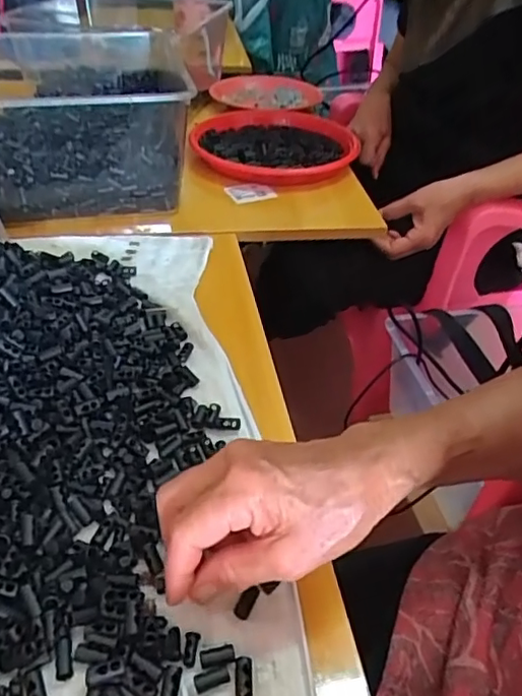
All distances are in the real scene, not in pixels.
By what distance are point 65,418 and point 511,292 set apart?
76.5 cm

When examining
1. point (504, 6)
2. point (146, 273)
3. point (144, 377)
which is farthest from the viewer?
point (504, 6)

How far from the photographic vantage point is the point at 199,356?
51.0cm

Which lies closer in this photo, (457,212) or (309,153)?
(457,212)

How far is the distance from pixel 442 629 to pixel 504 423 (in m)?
0.152

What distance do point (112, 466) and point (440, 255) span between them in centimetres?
55.6

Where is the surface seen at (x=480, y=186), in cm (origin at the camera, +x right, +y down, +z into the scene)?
(27.0, -19.9, 72.8)

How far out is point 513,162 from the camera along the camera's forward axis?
2.407 feet

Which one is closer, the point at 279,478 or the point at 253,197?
the point at 279,478

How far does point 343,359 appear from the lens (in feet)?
3.372

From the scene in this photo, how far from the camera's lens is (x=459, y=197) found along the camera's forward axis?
72.6 cm

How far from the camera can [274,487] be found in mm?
300

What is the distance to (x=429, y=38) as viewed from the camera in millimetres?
854

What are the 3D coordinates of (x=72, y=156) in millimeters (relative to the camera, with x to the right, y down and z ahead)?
(-206, -209, 648)

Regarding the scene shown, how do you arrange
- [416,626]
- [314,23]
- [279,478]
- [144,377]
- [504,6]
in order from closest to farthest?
[279,478] → [416,626] → [144,377] → [504,6] → [314,23]

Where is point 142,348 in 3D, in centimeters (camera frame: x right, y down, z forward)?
(-9.9, 0.0, 49.7)

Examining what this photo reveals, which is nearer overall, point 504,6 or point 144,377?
point 144,377

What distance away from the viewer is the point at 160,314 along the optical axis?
536mm

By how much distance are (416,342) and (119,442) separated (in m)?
0.470

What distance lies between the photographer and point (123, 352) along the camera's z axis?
48.6cm

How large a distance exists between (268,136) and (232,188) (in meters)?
0.156

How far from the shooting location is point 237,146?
2.815ft

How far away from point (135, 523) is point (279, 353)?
2.046 feet
